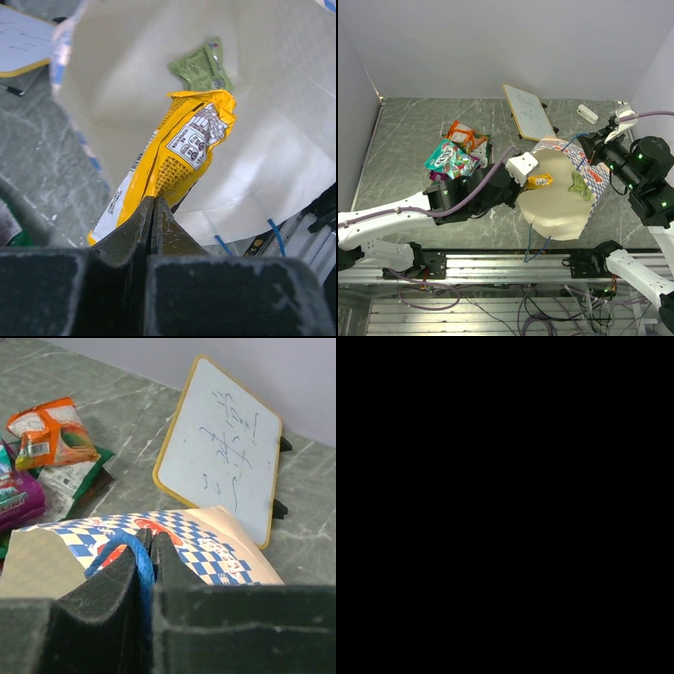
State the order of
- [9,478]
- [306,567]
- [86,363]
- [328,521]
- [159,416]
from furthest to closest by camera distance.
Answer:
[86,363]
[159,416]
[328,521]
[306,567]
[9,478]

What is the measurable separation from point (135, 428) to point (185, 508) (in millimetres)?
211

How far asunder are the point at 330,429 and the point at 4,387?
2.250 feet

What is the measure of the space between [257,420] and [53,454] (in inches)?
14.20

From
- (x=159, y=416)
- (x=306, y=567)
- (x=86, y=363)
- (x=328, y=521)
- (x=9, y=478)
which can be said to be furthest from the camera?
(x=86, y=363)

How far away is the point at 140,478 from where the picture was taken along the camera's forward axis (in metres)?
0.647

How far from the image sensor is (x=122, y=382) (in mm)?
795

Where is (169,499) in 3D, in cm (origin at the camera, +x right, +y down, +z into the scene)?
(0.2, -1.1, 62.1)

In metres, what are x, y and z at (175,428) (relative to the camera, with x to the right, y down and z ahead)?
(0.010, -0.113, 0.522)

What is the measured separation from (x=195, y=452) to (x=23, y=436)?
0.841 ft

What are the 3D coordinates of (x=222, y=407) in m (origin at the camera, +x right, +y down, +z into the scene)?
(0.092, -0.167, 0.604)

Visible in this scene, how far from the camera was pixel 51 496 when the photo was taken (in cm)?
57.5

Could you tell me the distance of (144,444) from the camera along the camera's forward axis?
27.24 inches

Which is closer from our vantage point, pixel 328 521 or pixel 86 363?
pixel 328 521

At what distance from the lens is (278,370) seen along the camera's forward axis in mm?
639

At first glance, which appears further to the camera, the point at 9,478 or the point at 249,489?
the point at 249,489

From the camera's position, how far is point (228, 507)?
0.526 meters

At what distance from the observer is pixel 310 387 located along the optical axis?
63.1 cm

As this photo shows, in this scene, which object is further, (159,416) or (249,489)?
(159,416)

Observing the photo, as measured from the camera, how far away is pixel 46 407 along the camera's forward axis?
2.023 feet

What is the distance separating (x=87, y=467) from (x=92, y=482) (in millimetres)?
37

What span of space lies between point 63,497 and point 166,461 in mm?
191

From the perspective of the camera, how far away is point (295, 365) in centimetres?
61.4
